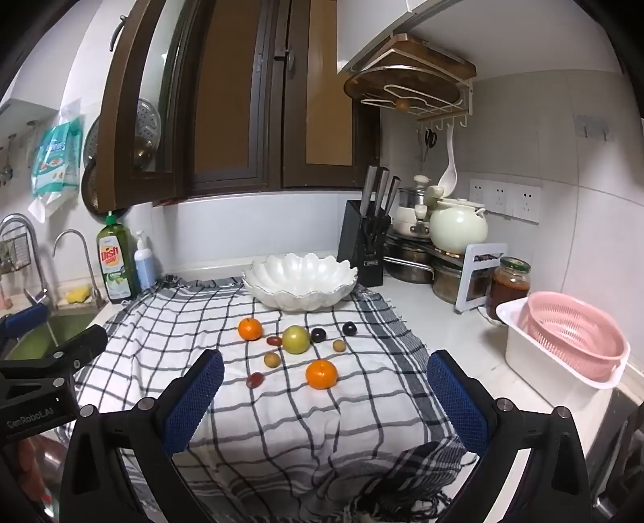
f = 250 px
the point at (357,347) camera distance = 16.7in
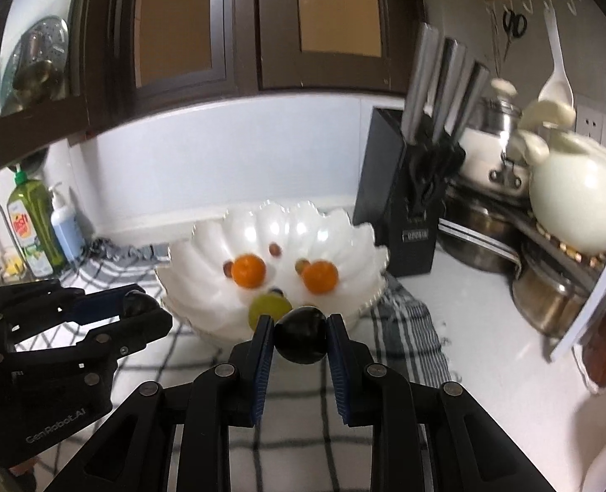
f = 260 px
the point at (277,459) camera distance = 6.2in
